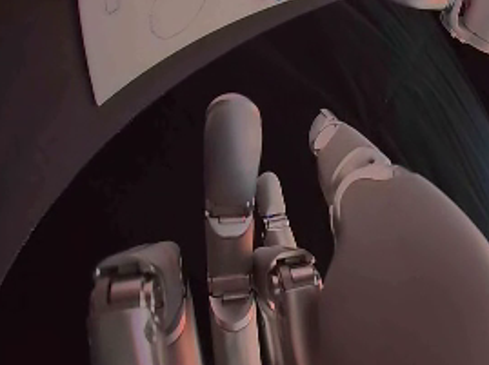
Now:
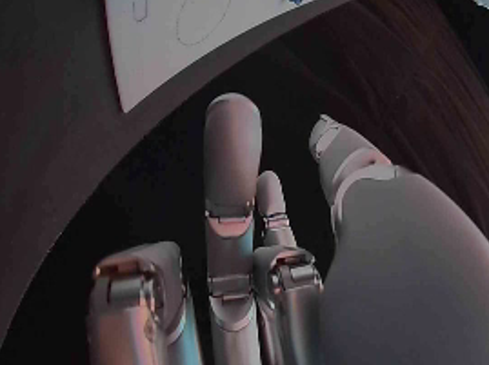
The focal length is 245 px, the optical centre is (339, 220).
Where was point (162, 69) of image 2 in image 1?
[136, 62]
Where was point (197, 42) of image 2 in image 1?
[172, 35]
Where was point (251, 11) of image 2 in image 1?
[230, 6]
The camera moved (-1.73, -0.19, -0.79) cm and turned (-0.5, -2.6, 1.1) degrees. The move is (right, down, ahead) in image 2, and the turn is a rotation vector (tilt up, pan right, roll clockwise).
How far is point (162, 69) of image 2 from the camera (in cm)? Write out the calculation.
Same point in image 1: (136, 62)
Lens distortion: too large to triangulate
Estimated depth ≈ 18.3 cm
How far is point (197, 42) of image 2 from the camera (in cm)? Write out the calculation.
Same point in image 1: (172, 35)
Lens distortion: too large to triangulate
Estimated depth ≈ 20.1 cm
